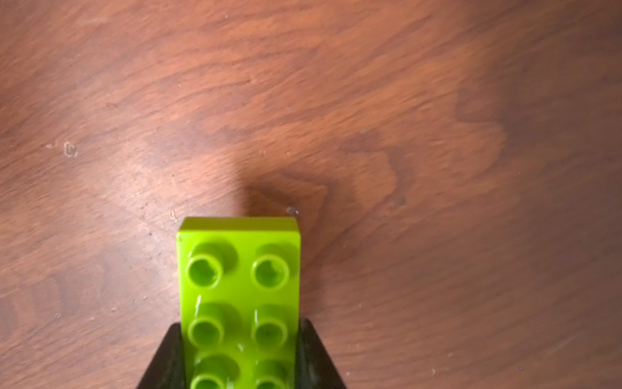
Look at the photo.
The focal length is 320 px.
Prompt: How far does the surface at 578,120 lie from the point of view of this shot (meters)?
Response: 0.110 meters

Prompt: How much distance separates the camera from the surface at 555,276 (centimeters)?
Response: 12.5 centimeters

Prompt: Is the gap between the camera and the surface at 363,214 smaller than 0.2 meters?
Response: yes

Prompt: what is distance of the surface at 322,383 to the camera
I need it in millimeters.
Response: 75 millimeters

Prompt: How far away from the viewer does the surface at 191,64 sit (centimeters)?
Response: 9.3 centimeters

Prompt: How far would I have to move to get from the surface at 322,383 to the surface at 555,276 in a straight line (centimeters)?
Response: 9.1 centimeters

